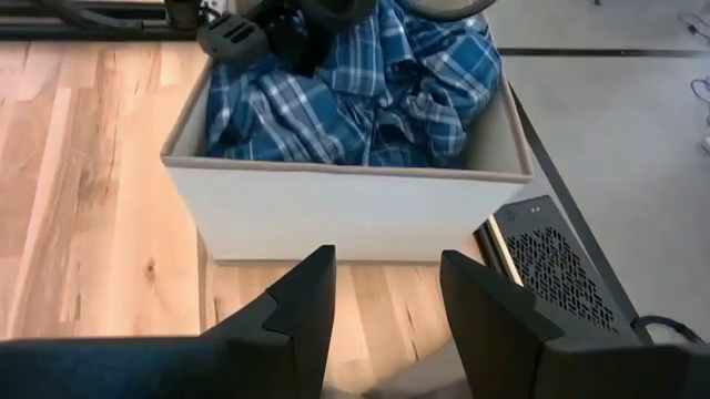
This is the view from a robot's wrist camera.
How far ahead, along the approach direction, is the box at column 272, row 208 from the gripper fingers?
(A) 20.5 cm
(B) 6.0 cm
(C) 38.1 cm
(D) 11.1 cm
A
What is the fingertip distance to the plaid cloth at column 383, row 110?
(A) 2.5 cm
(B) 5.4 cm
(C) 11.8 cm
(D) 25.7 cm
D
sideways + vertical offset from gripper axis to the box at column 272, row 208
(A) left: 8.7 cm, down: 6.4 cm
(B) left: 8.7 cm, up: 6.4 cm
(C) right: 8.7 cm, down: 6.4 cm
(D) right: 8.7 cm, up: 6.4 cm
A
